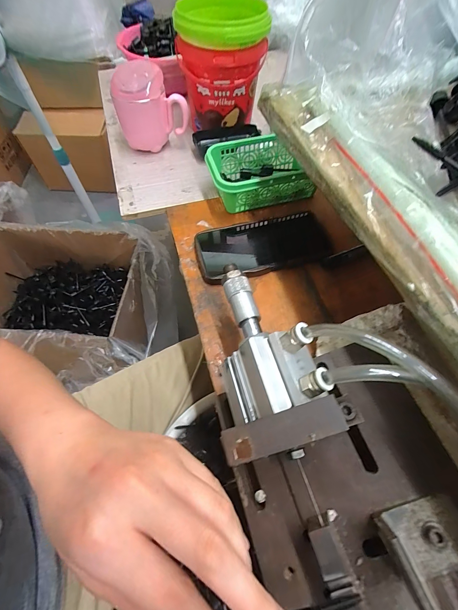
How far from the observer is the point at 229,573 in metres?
0.116

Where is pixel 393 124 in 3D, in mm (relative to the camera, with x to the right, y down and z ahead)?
(137, -150, 226)

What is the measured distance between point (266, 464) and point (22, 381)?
214mm

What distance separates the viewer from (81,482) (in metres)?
0.137

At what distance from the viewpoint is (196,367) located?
0.447 meters

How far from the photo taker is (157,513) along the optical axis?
0.406 ft

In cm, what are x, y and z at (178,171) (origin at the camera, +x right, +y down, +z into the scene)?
(-8.1, -21.5, 43.0)

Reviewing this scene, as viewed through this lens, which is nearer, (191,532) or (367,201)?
(191,532)

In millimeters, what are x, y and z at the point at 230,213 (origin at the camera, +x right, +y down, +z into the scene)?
(2, -130, 382)

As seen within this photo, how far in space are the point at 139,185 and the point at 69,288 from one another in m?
0.501

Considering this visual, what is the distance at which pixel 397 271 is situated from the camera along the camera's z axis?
0.171 metres

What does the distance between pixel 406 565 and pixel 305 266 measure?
0.264 meters

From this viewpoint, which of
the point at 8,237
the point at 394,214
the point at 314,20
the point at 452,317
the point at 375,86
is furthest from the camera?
the point at 8,237

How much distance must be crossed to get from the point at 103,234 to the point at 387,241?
70.2 centimetres

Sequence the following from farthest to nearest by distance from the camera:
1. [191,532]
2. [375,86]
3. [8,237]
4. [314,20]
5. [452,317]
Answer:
1. [8,237]
2. [375,86]
3. [314,20]
4. [452,317]
5. [191,532]

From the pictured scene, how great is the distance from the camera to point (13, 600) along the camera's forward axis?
214mm

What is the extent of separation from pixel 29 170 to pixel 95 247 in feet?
3.786

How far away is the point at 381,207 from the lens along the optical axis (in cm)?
18.6

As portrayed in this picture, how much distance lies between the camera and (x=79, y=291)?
771 millimetres

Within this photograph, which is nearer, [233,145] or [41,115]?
[233,145]

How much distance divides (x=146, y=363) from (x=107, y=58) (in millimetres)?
1402

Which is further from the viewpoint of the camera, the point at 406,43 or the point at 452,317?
the point at 406,43

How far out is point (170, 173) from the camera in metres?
0.425
